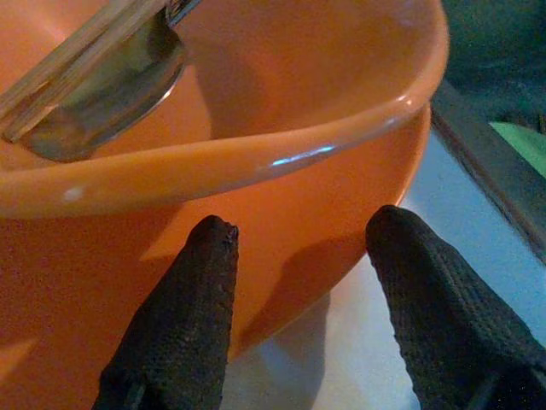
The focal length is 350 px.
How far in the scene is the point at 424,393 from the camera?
0.065m

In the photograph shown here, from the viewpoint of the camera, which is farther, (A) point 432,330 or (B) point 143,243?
(B) point 143,243

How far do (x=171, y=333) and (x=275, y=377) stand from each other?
1.92 inches

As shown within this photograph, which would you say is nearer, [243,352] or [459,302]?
[459,302]

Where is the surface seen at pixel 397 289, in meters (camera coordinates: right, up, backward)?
(0.028, -0.019, -0.080)

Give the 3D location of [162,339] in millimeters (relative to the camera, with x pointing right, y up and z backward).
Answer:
(-20, -23, -59)

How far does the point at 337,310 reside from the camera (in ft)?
0.355

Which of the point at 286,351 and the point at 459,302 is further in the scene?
the point at 286,351

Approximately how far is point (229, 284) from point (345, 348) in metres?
0.046

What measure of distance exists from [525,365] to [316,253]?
5.9 cm

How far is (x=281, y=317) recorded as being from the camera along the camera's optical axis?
9.4 centimetres

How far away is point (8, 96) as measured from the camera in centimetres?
11.4

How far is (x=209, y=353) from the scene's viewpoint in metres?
0.064

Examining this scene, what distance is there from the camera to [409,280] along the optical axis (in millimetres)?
77

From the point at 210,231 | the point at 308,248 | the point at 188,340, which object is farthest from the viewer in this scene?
the point at 308,248

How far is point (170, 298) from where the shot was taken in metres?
0.066

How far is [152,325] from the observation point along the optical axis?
0.062 metres

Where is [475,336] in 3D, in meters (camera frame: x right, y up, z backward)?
(0.034, -0.022, -0.059)

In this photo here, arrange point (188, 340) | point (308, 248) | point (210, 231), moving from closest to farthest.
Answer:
1. point (188, 340)
2. point (210, 231)
3. point (308, 248)

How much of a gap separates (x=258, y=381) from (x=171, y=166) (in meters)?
0.070

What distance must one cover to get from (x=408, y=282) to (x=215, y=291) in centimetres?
4.2

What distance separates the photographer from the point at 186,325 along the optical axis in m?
0.062

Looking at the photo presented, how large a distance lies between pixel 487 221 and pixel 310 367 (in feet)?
0.330
